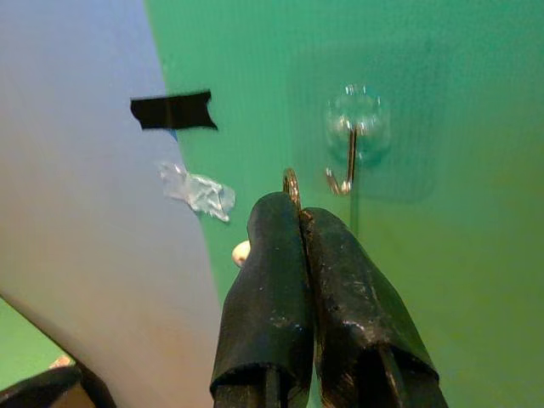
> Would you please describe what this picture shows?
Dark gripper fingers hold a small metal loop in front of a green surface, with other small items stuck on and around it.
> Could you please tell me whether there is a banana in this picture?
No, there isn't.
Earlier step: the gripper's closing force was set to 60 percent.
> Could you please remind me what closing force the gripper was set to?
60 percent
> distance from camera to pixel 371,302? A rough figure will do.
Approximately 60 mm.
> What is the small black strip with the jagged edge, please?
A piece of black tape
